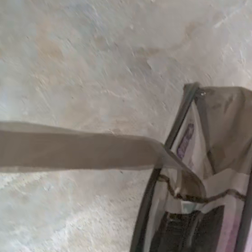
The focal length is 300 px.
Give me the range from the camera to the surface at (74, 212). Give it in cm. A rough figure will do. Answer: 24 cm
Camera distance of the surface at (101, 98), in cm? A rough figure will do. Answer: 26 cm
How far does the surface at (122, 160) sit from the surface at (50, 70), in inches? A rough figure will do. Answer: 3 in
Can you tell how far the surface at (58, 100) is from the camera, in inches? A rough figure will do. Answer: 10 in
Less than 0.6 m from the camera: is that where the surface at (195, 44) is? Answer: yep
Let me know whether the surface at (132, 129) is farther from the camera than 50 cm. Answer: nope
